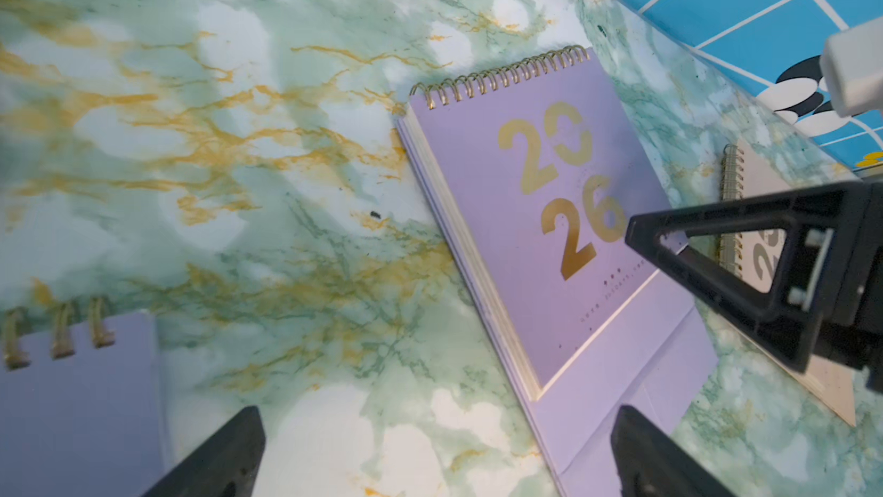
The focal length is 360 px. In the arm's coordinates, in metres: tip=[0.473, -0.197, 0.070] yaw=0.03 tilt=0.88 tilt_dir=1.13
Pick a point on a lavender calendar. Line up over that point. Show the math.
Lavender calendar: at (529, 158)
Where the gripper would land: (365, 396)
Offset right in the picture: about 0.085 m
Offset up in the picture: about 0.109 m
Picture right, in the arm's axes = (cos(yaw), sin(yaw)) = (cos(0.03), sin(0.03)) = (1.000, 0.030)
Picture up, in the arm's axes = (-sin(yaw), cos(yaw)) = (-0.030, 1.000)
Move = offset right * picture right + offset up * picture up = 0.085 * (1.000, 0.030) + 0.109 * (-0.030, 1.000) = (0.082, 0.112) m
New position = tip + move = (0.473, -0.197) + (0.082, 0.112) = (0.555, -0.085) m
Length of the move = sqrt(0.082^2 + 0.112^2) = 0.139 m
Lined up before the move (within 0.02 m)? 0.139 >= 0.02, so no
